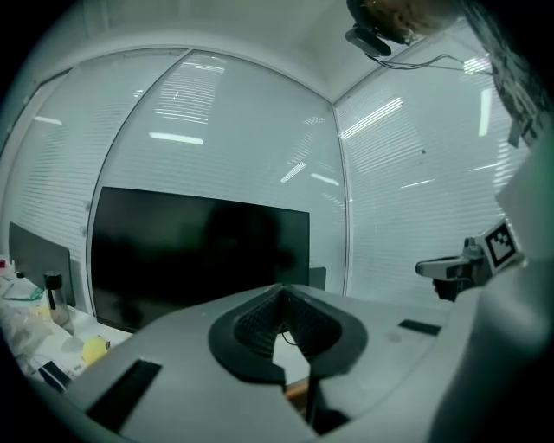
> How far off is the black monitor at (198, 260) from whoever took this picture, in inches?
About 10.4 in.
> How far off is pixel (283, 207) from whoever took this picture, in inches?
About 22.7 in.
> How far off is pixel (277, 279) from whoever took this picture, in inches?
About 13.1 in.
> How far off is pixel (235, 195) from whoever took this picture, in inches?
About 19.1 in.
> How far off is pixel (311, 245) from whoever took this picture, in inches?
About 24.7 in.
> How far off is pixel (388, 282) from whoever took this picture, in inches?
About 19.6 in.
